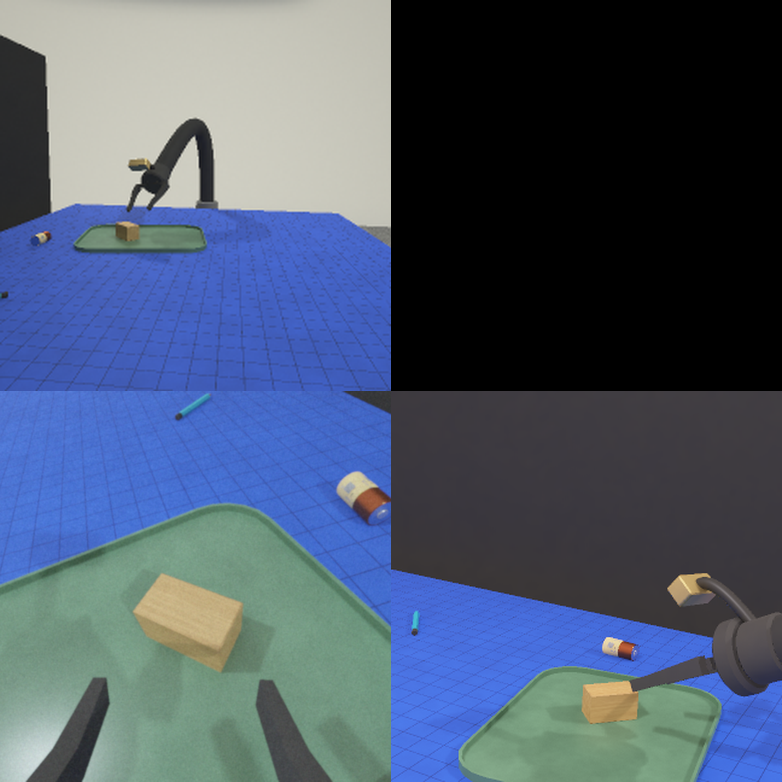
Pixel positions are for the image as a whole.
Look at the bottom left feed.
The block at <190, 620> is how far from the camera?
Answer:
Approx. 15.6 centimetres.
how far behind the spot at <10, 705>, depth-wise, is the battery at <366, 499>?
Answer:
Approx. 6.1 centimetres.
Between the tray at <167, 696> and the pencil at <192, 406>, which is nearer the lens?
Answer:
The tray.
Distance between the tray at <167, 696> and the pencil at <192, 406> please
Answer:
Approx. 47.0 centimetres.
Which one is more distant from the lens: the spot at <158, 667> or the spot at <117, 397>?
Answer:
The spot at <117, 397>.
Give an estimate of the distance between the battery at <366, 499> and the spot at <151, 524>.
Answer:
Approx. 20.5 centimetres.
